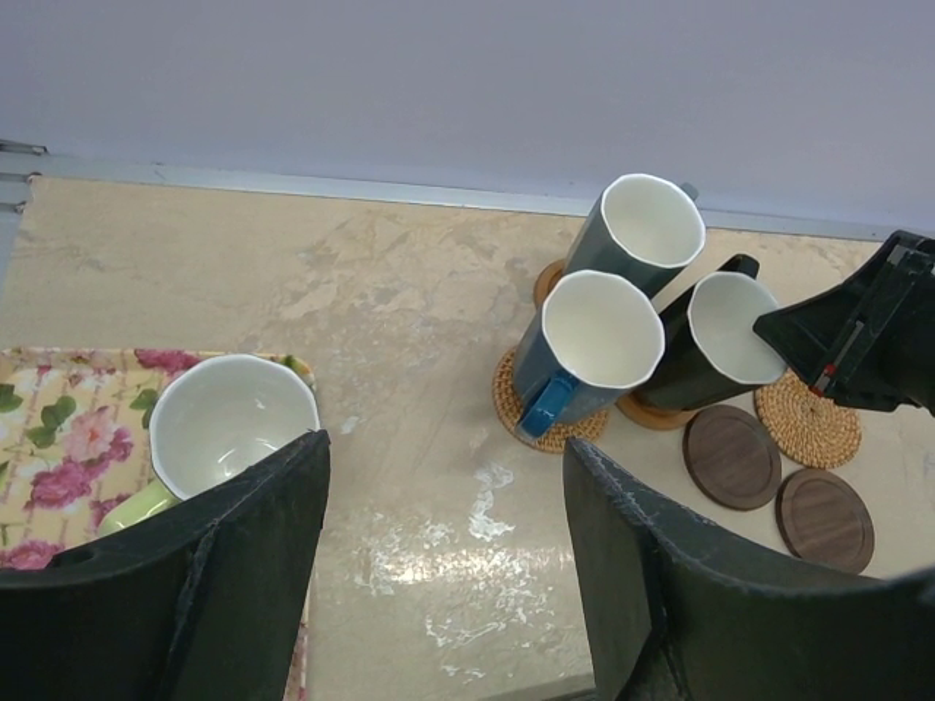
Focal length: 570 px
Where would you grab the black cup seen at column 716, row 358, its right or left side, to pull it out toward the nearest side edge of the image?
Answer: right
If the black cup seen at column 716, row 358 slid sideways at a constant speed, which way, right or left, would get it out of the photo later?
Answer: left
